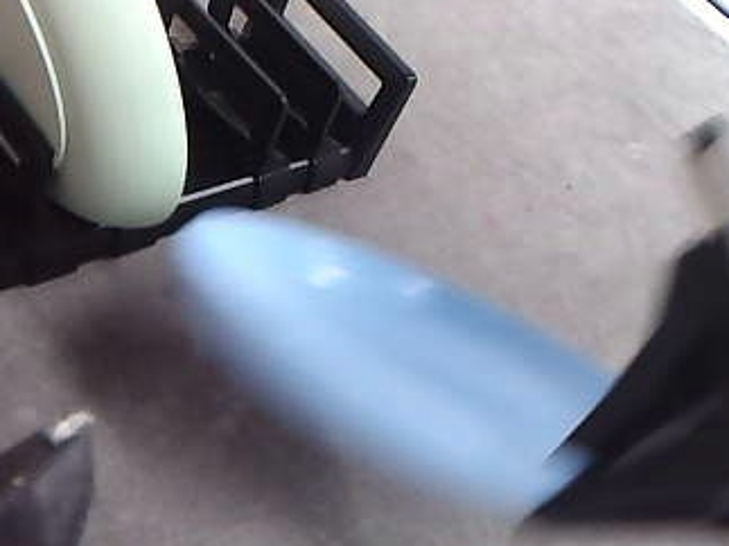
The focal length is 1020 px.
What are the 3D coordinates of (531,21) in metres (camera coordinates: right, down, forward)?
(0.140, -0.212, 0.841)

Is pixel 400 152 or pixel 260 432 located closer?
pixel 260 432

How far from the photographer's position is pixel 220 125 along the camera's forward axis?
57.5 cm

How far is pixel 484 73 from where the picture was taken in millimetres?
756

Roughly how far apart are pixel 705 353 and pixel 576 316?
357 mm

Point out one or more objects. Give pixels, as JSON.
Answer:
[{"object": "blue plate", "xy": [366, 353]}]

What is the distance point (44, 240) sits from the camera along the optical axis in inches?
18.30

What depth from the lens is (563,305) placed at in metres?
0.614

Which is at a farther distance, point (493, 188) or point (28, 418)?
point (493, 188)

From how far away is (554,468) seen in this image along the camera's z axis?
0.292m

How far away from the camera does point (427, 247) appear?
60.1cm

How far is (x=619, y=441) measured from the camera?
0.271 metres

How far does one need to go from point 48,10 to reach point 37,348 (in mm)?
159

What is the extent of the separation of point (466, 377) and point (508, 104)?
0.383 meters

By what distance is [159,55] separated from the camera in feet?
1.195

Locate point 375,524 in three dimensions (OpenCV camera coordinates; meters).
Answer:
(0.006, 0.110, 0.461)

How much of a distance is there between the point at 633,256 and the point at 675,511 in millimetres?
433

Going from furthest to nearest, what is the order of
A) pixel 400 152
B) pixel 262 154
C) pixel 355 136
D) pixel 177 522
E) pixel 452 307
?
pixel 400 152
pixel 355 136
pixel 262 154
pixel 452 307
pixel 177 522
